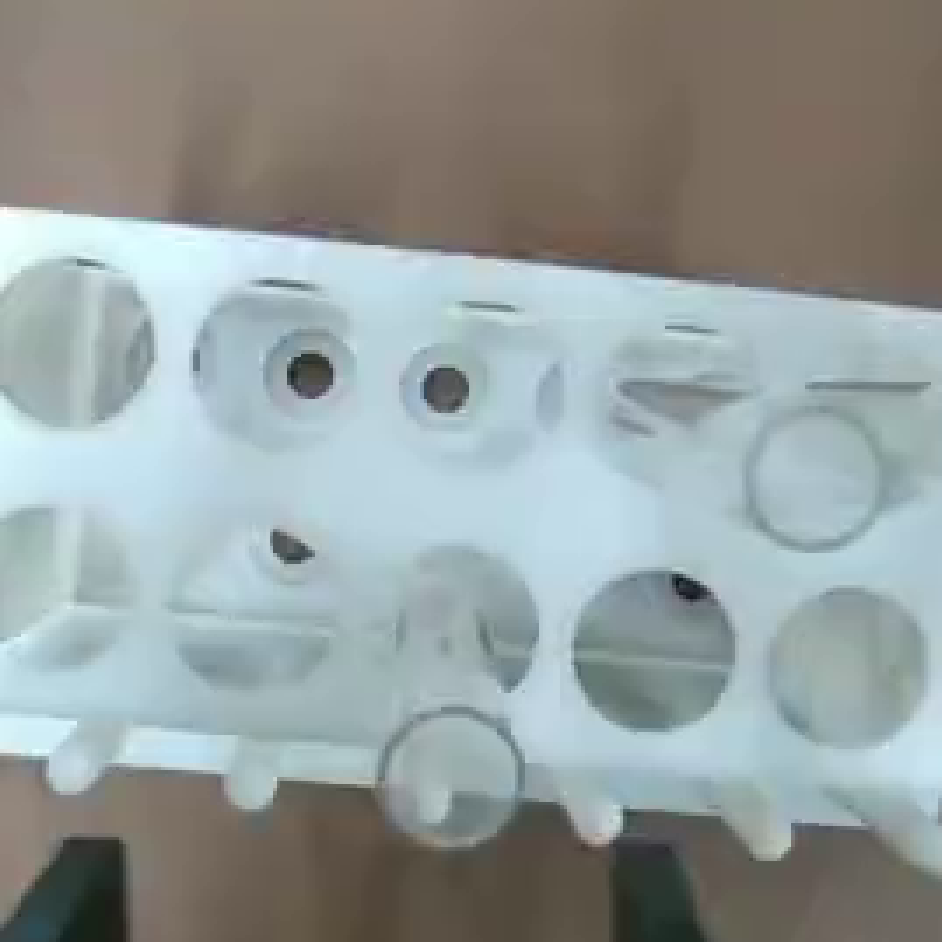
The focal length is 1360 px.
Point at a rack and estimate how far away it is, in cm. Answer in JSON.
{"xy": [463, 530], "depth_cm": 18.9}
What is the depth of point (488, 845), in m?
0.282
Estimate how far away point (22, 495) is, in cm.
18.5
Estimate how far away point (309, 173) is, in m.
0.276
